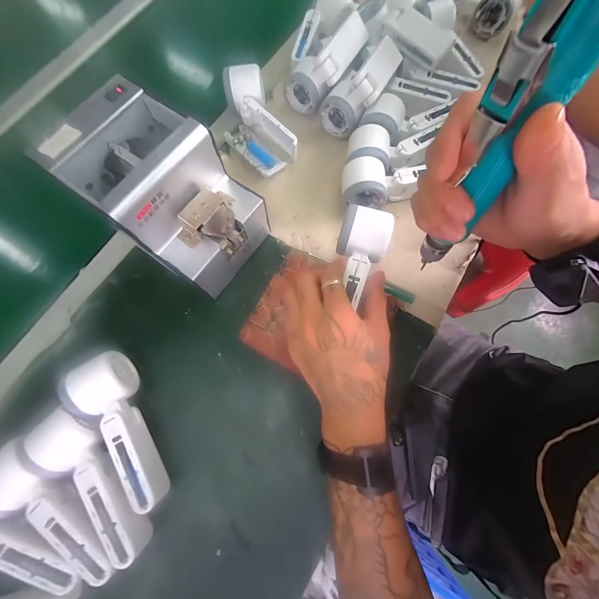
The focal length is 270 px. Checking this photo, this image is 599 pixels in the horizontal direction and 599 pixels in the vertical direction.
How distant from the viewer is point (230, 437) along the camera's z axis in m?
0.315

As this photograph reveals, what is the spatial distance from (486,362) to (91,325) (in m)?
0.572

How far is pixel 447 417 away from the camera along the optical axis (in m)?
0.424

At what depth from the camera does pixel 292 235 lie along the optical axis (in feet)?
1.257

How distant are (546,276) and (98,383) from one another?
0.432 m

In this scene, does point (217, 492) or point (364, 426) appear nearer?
point (364, 426)

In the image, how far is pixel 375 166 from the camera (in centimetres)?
35.8

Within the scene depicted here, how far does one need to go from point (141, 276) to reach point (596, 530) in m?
0.497

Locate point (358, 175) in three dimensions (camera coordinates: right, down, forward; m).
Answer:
(0.080, -0.166, 0.365)

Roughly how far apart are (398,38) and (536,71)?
39.7cm

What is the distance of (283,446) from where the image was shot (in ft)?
1.012

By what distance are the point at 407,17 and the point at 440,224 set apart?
39.7 cm

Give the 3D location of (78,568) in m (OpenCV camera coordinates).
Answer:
(-0.203, 0.247, 0.250)

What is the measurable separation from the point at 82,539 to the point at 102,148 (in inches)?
14.76

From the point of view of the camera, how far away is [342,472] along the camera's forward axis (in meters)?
0.226

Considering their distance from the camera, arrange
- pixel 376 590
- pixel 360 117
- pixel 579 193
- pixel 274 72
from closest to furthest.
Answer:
1. pixel 579 193
2. pixel 376 590
3. pixel 360 117
4. pixel 274 72

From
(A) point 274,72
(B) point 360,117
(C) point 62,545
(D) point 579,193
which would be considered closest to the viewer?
(D) point 579,193

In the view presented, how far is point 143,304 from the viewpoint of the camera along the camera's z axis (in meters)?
0.363

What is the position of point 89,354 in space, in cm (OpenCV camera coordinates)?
(-25.4, 6.7, 32.9)

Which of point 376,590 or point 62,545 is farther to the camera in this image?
point 62,545

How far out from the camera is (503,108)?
131 millimetres

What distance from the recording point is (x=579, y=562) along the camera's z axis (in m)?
0.196

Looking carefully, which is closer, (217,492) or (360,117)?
(217,492)
